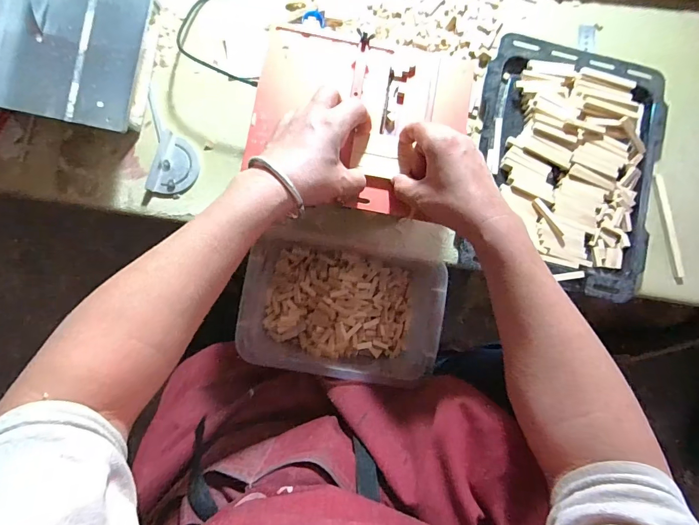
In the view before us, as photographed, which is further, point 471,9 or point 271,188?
point 471,9

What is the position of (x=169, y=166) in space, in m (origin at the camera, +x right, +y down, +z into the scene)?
(-0.249, -0.132, 0.527)

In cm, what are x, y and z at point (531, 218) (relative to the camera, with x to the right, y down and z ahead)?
(25.8, -6.2, 53.9)

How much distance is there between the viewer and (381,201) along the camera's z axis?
419 millimetres

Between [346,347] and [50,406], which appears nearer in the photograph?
[50,406]

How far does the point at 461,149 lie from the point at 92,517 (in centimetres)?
36.2

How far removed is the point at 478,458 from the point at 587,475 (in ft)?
0.342

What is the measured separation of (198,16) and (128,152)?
8.56 inches

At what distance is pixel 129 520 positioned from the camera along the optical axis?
22.7 centimetres

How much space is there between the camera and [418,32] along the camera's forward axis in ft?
1.849

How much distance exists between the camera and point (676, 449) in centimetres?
133.2

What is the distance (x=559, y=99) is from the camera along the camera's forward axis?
21.31 inches

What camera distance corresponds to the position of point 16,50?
43.8 cm

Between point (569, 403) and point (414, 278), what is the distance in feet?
1.104

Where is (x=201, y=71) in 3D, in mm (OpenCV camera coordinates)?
(-213, -275, 548)

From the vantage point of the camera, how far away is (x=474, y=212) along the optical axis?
328 millimetres

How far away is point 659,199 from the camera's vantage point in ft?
1.818

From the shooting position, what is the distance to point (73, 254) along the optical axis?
0.506 m

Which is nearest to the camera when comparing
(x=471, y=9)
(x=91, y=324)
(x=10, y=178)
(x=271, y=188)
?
(x=91, y=324)

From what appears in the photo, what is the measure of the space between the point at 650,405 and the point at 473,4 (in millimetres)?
1502

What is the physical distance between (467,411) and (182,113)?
0.530 m

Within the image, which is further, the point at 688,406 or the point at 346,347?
the point at 688,406

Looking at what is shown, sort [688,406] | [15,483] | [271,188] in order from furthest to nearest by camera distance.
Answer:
[688,406] > [271,188] > [15,483]
